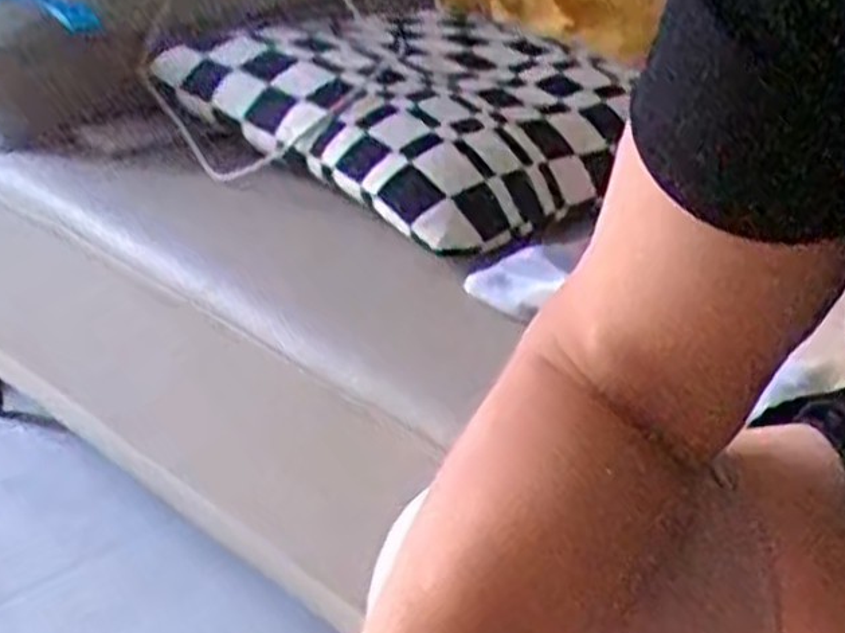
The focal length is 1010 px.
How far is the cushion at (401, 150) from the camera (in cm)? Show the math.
Endpoints: (150, 56), (604, 192)
Physical size ≈ 43.5 cm
Size in pixels = sqrt((604 - 150)^2 + (192 - 56)^2) = 474 px
Distance from the camera = focal length * physical size / size in pixels = 1010 * 43.5 / 474 = 92.7 cm
